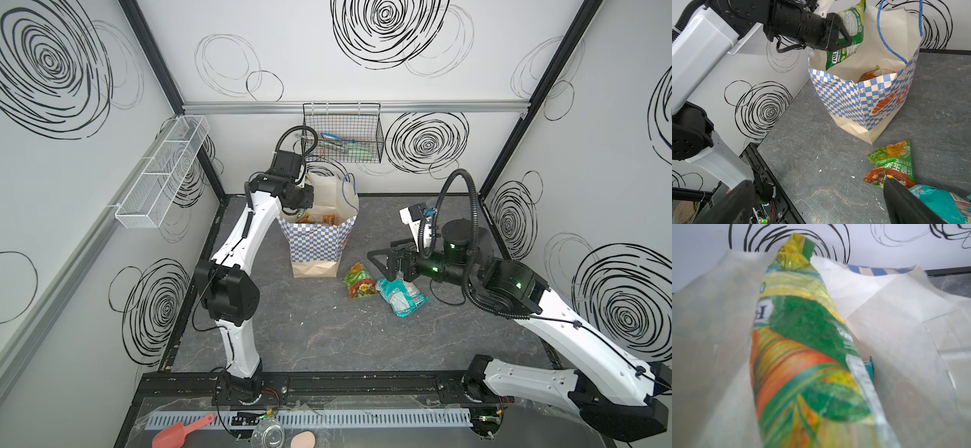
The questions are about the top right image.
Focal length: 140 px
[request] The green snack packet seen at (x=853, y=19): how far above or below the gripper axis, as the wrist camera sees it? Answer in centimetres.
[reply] up by 11.1 centimetres
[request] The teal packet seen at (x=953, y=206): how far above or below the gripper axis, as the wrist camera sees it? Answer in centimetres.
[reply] down by 19.7 centimetres
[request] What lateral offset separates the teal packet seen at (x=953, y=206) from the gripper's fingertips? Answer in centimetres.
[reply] right by 26.4 centimetres
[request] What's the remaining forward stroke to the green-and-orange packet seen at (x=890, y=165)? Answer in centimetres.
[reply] about 17.6 centimetres
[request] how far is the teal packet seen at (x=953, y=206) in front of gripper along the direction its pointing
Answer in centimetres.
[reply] about 9.4 centimetres
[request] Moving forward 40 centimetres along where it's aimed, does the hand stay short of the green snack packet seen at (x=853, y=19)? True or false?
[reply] false
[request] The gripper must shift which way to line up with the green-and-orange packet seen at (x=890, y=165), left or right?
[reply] right
